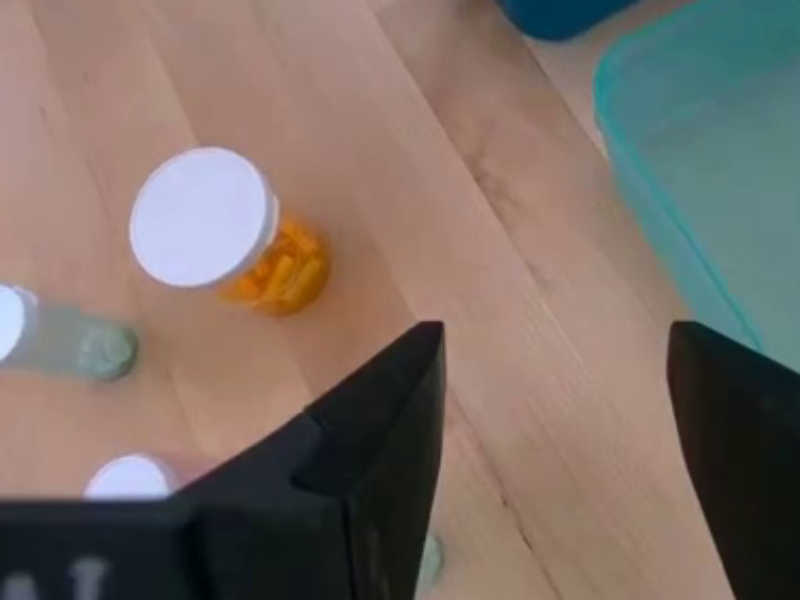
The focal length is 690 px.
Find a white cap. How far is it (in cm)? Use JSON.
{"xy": [203, 215], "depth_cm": 20.1}
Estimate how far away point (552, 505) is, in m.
0.227
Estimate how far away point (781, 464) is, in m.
0.072
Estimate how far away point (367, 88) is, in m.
0.282
